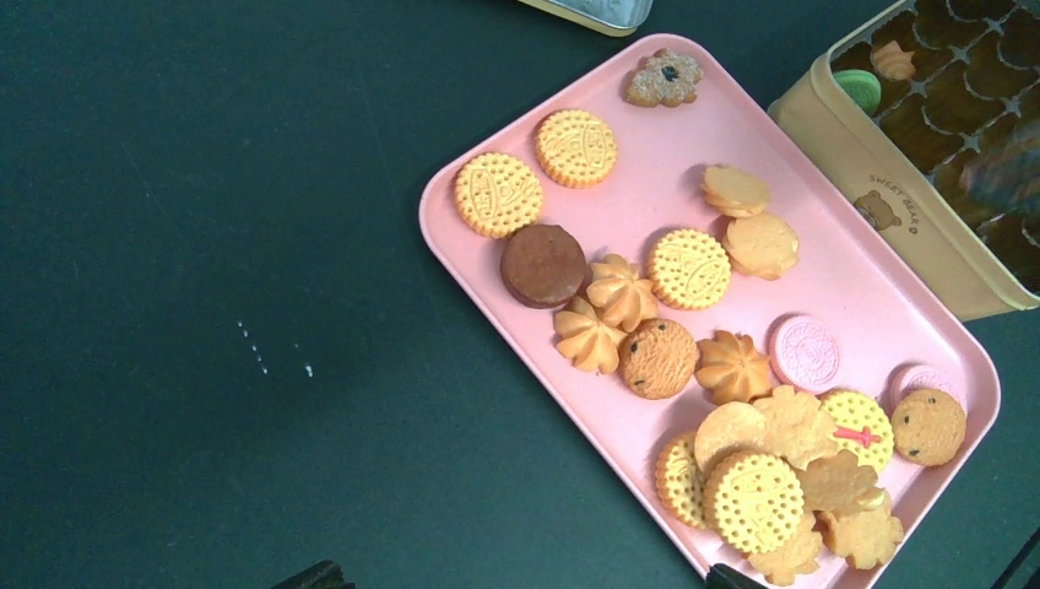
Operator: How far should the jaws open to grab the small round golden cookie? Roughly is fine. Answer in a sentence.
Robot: I'd say 5 centimetres.
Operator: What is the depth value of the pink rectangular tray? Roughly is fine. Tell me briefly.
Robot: Close to 32 centimetres.
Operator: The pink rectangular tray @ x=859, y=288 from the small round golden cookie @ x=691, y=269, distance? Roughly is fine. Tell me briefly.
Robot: About 11 centimetres.
